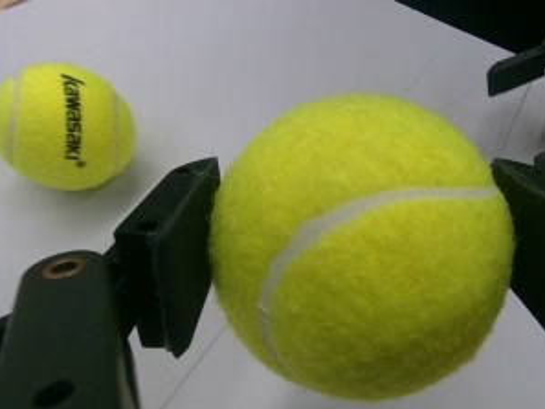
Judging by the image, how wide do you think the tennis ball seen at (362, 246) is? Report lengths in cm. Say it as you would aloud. Seven centimetres
